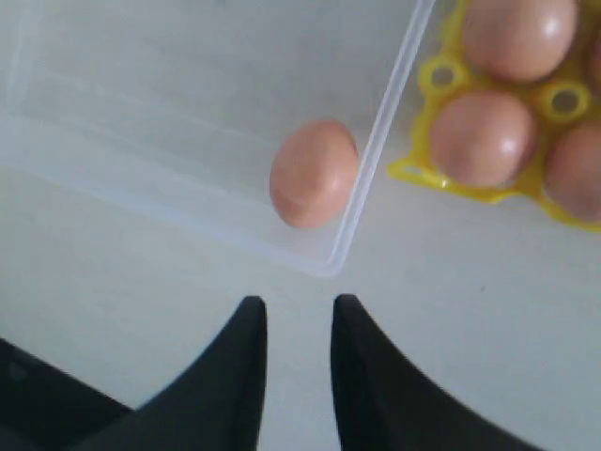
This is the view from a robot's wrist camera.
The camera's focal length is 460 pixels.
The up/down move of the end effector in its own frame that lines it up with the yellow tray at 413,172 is 0.4 inches up.
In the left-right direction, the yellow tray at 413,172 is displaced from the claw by 2.2 inches to the right.
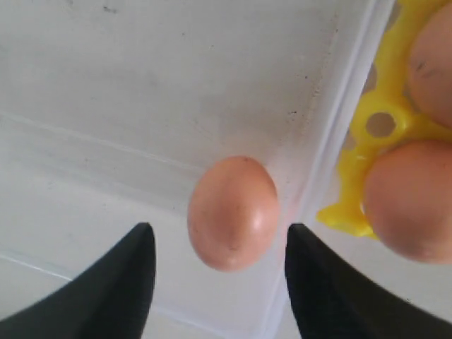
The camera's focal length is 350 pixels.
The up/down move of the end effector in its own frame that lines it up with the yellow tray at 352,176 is 0.7 inches up.
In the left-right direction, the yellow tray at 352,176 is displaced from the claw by 2.0 inches to the right.
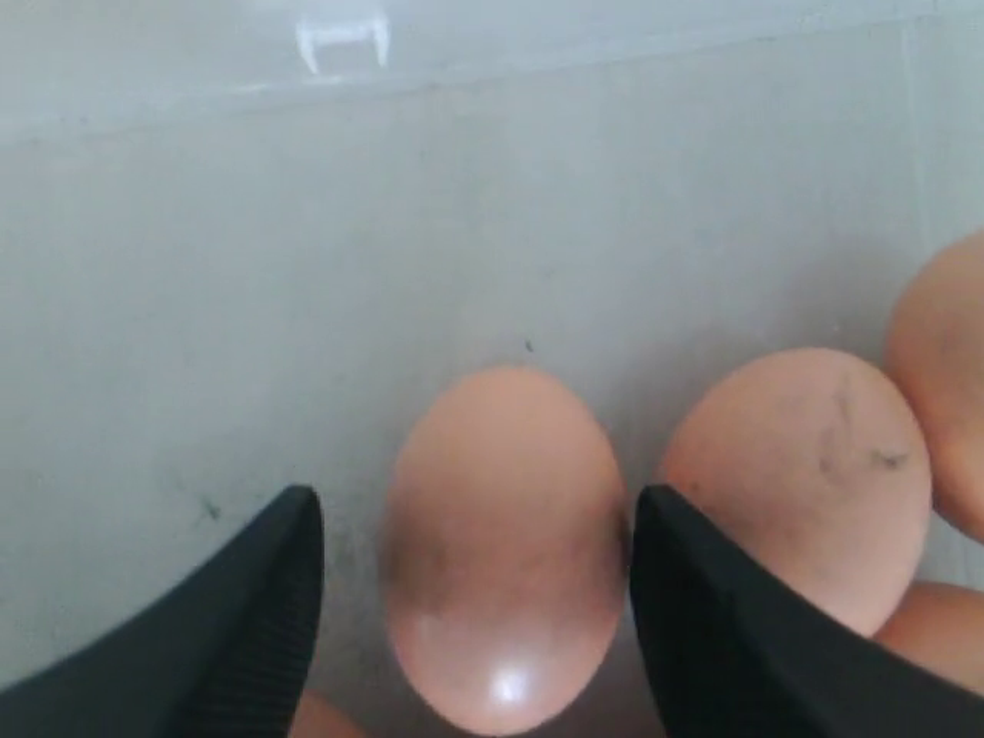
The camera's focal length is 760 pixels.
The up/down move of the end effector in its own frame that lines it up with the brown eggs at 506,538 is 0.2 inches up.
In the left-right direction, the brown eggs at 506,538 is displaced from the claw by 0.1 inches to the right.
